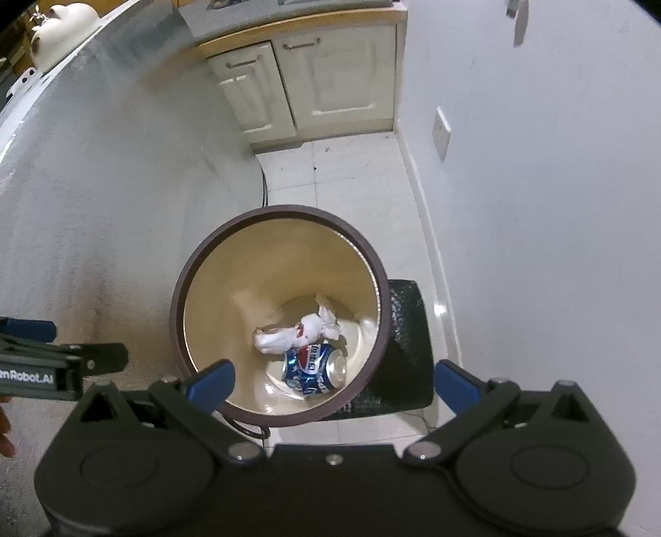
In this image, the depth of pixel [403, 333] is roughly 575 mm.
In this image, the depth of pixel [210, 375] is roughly 106 mm.
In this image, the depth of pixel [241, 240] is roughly 378 mm.
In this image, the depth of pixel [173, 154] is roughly 488 mm.
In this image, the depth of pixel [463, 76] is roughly 416 mm.
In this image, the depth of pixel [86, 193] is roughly 282 mm.
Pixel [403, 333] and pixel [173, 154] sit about 562 mm from each other.
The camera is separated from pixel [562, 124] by 224 mm.
